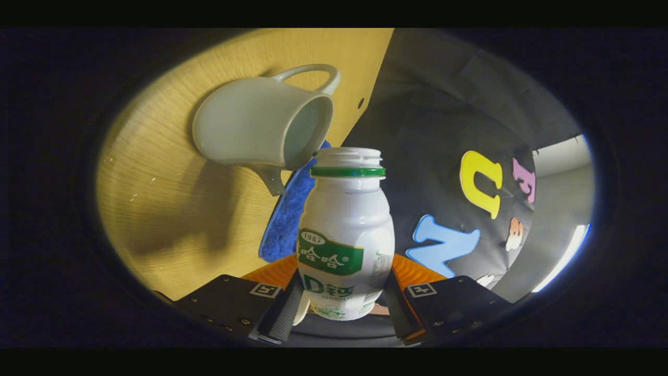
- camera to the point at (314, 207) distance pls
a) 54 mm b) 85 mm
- b) 85 mm
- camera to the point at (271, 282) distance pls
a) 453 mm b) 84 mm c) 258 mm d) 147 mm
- b) 84 mm
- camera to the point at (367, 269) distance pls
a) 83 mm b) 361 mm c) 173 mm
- a) 83 mm
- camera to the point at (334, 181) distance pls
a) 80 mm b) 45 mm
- a) 80 mm
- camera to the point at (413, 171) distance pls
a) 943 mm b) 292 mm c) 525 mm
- c) 525 mm
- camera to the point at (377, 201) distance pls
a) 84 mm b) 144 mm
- a) 84 mm
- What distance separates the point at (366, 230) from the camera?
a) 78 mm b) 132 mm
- a) 78 mm
